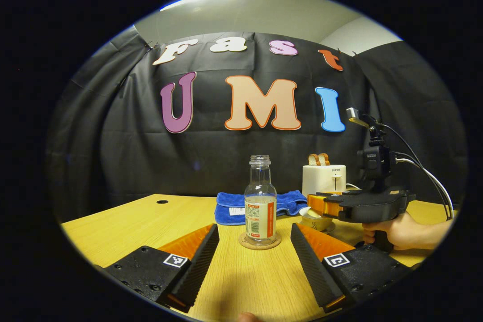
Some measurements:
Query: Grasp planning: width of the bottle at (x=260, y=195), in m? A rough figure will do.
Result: roughly 0.06 meters
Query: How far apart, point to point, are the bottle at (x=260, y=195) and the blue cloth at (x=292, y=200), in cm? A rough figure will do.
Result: roughly 25 centimeters
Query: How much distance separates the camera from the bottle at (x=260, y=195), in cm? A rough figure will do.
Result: roughly 25 centimeters
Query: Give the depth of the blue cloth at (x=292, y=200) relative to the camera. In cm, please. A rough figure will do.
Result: roughly 46 centimeters
